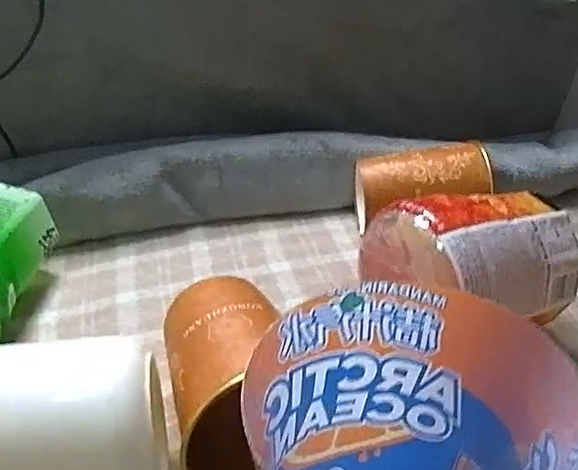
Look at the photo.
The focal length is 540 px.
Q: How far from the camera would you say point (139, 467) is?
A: About 16 cm.
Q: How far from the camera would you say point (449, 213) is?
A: About 24 cm.
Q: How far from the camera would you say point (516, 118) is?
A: About 48 cm.
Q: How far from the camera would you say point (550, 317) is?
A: About 26 cm.
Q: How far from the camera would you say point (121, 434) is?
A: About 16 cm.
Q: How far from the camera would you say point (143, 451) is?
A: About 16 cm.
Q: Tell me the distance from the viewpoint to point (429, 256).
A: About 23 cm.
